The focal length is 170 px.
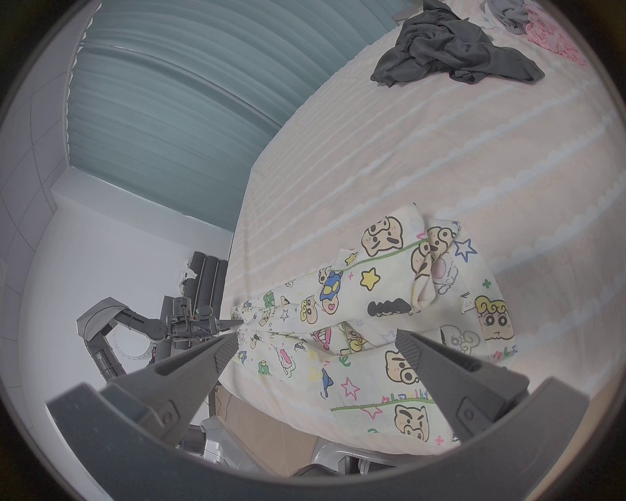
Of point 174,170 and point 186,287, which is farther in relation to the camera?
point 186,287

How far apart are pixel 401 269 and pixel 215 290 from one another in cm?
221.0

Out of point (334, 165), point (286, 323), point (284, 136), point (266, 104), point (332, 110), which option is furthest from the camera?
point (266, 104)

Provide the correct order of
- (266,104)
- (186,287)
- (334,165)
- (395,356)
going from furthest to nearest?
1. (186,287)
2. (266,104)
3. (334,165)
4. (395,356)

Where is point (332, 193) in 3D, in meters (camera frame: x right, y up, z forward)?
(0.042, 0.119, 0.341)

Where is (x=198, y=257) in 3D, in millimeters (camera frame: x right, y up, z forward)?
(-1477, -91, 1926)

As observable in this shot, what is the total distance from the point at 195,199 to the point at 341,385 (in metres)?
2.351

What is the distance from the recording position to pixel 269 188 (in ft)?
2.231

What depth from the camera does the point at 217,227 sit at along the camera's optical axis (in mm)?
2264

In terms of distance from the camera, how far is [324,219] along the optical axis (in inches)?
13.15

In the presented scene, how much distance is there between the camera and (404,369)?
129 mm

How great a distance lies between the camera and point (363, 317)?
0.177 metres

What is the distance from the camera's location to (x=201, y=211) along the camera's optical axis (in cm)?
195.7

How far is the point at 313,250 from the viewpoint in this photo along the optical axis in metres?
0.328

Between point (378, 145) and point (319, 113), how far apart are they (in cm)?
51.3

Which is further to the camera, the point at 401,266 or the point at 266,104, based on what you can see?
the point at 266,104

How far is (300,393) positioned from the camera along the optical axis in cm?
22.5

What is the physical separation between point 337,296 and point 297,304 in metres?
0.105

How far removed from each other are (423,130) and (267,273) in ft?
1.516

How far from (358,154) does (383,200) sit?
5.86 inches

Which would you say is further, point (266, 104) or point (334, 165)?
point (266, 104)

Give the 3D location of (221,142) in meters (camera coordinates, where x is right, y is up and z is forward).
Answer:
(-0.867, 1.020, 1.304)

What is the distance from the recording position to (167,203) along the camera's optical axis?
1699 mm
